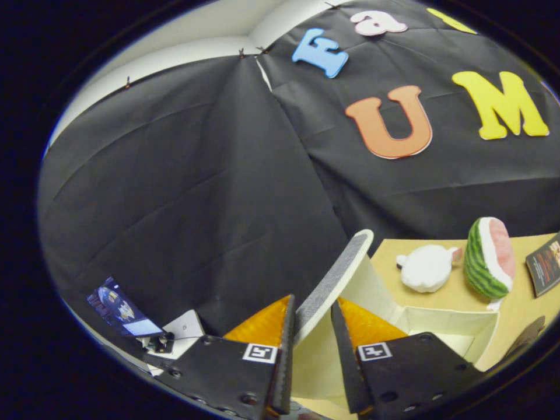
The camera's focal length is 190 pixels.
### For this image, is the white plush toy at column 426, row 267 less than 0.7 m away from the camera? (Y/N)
Y.

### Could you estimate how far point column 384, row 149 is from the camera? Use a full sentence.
In this image, the depth of point column 384, row 149 is roughly 0.617 m.

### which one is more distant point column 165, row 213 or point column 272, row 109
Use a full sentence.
Ranking point column 165, row 213 and point column 272, row 109 by depth, the farther comes out as point column 272, row 109.

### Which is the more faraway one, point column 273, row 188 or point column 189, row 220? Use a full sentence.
In this photo, of point column 273, row 188 and point column 189, row 220, the more distant one is point column 273, row 188.

